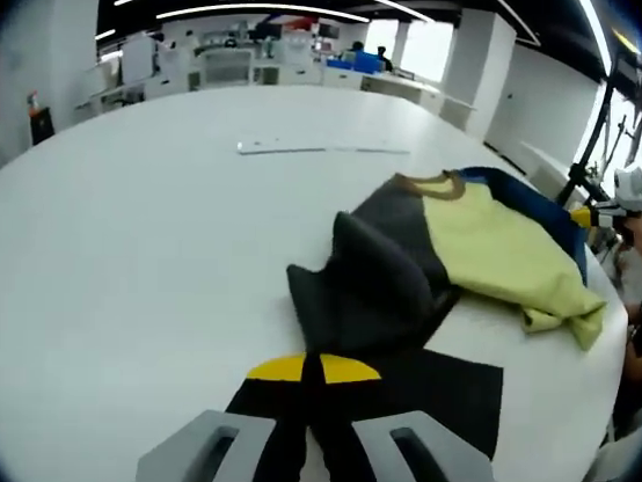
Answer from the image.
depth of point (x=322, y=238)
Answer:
20.9 cm.
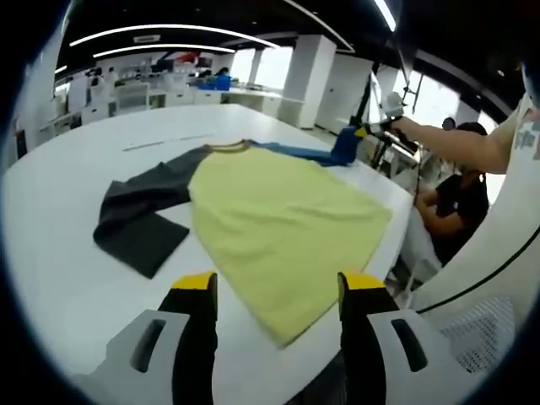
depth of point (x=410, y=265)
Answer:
62.7 cm.
